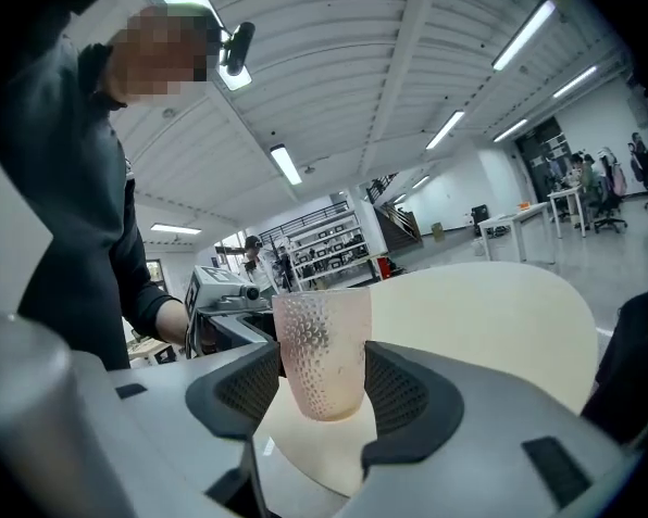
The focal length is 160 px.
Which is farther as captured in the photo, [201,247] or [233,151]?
[201,247]

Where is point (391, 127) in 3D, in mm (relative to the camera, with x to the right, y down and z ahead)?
(1442, -2796, 2832)

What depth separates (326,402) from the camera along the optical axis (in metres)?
0.090

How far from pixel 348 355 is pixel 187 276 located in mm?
6359

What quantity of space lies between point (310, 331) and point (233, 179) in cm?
382.6

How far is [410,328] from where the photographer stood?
1.503ft

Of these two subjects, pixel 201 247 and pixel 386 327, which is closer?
pixel 386 327

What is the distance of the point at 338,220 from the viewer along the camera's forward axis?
4546 mm

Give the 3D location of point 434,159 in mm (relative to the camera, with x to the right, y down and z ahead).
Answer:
(3559, -3248, 4300)

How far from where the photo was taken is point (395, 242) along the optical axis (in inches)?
261.52

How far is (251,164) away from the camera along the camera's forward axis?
2.776 m

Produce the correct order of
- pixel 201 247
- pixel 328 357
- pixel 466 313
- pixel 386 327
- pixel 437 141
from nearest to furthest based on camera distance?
pixel 328 357
pixel 466 313
pixel 386 327
pixel 437 141
pixel 201 247

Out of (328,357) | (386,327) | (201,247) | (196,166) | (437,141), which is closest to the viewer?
(328,357)

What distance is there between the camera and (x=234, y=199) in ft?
12.044

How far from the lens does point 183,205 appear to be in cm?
291.6

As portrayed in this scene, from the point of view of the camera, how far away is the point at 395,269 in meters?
4.281

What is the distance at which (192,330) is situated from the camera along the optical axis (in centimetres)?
15.8

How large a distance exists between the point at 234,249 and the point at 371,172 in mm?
5168

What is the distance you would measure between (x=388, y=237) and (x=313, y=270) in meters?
3.781

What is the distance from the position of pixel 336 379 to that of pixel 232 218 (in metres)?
5.562

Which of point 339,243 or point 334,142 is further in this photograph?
point 339,243

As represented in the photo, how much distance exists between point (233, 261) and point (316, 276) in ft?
10.316

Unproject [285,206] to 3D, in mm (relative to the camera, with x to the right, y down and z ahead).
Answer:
(-1192, -1623, 4912)
